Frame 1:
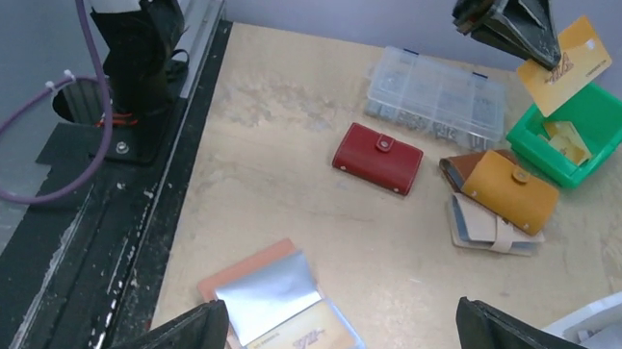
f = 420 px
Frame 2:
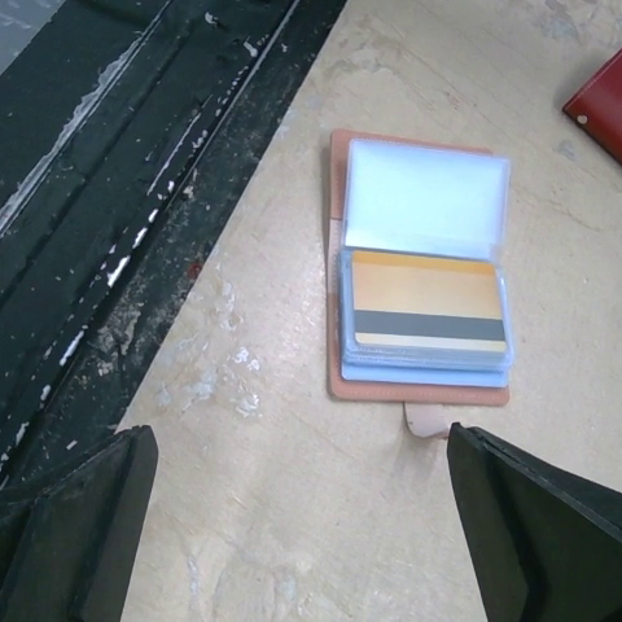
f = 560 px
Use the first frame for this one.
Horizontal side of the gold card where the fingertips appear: left
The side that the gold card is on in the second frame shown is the right.
